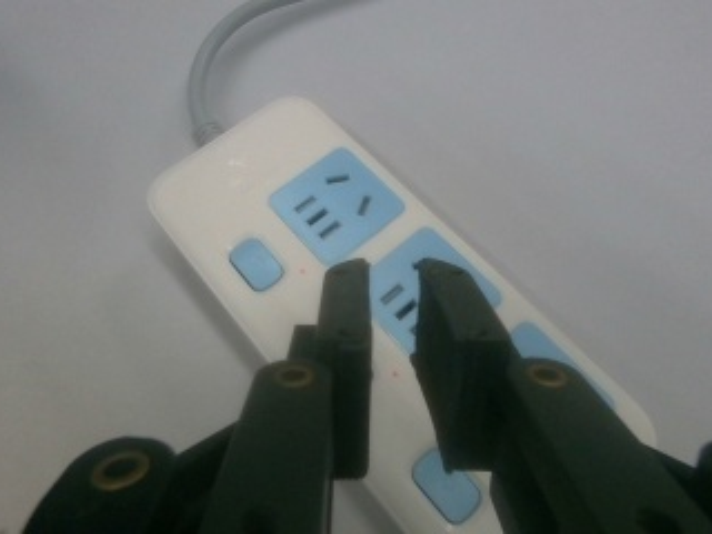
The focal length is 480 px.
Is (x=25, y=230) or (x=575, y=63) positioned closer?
(x=25, y=230)

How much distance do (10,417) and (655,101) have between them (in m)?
0.284

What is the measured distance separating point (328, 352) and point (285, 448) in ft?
0.069

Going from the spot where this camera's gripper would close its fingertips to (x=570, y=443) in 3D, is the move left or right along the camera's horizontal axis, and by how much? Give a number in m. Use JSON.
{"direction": "right", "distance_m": 0.018}

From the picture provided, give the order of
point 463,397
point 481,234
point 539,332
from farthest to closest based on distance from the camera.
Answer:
point 481,234, point 539,332, point 463,397

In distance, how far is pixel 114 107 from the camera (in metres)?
0.213

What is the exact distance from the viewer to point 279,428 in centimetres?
6.1

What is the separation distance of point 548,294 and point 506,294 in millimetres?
41

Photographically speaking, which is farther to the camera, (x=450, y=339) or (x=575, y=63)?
(x=575, y=63)

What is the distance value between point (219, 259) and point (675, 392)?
0.519ft

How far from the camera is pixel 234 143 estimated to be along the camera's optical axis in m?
0.169

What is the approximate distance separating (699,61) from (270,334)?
0.232 meters

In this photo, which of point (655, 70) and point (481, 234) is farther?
point (655, 70)

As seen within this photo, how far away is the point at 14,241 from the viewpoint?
0.613 feet

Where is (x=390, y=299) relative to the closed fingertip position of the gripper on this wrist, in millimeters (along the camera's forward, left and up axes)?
(33, -3, -1)

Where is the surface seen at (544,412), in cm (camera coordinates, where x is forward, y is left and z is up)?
(6.4, -2.5, -1.9)

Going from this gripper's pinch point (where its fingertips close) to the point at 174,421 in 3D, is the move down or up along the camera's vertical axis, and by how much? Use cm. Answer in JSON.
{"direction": "down", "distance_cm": 4.3}

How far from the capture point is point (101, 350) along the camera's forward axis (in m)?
0.170

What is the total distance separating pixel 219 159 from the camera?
167mm

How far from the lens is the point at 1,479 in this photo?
0.501 ft

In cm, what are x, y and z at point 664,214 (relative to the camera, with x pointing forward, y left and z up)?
(19.1, -12.2, 2.1)

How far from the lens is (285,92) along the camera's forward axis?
21.6cm

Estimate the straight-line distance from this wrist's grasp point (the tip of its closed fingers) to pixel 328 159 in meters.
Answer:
0.072

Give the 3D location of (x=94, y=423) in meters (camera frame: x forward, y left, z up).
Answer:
(0.160, 0.088, -0.053)

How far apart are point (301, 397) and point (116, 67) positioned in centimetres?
21.7

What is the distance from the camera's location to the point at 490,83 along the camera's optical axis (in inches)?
8.59

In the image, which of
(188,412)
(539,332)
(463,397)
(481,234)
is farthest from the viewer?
(481,234)
